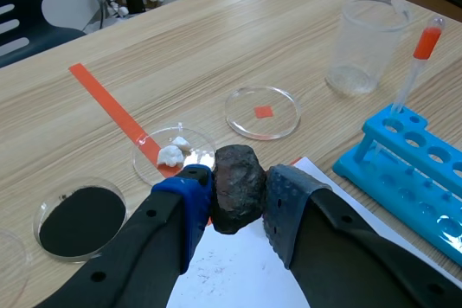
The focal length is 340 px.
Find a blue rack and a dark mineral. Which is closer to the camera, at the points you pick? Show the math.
Blue rack: at (407, 190), depth ≈ 32.3 cm
Dark mineral: at (238, 175), depth ≈ 14.4 cm
Depths: 14.4 < 32.3
Answer: dark mineral
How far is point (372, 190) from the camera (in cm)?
32.9
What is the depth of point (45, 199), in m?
0.34
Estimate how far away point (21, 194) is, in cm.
34.5
